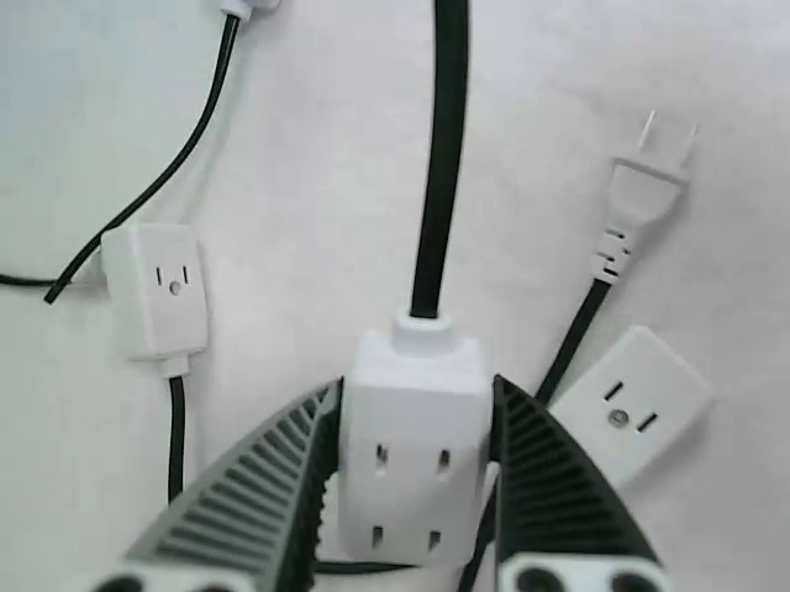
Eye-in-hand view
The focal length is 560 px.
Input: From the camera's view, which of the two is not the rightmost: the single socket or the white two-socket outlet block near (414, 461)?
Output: the single socket
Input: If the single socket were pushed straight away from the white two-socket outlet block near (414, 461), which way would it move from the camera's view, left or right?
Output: left
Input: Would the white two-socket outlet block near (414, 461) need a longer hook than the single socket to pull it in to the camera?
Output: no
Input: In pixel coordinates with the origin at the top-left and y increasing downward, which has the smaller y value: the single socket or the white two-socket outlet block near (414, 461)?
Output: the single socket
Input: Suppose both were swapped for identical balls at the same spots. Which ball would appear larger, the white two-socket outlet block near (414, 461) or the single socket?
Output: the white two-socket outlet block
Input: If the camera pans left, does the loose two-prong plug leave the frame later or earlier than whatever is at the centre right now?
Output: earlier
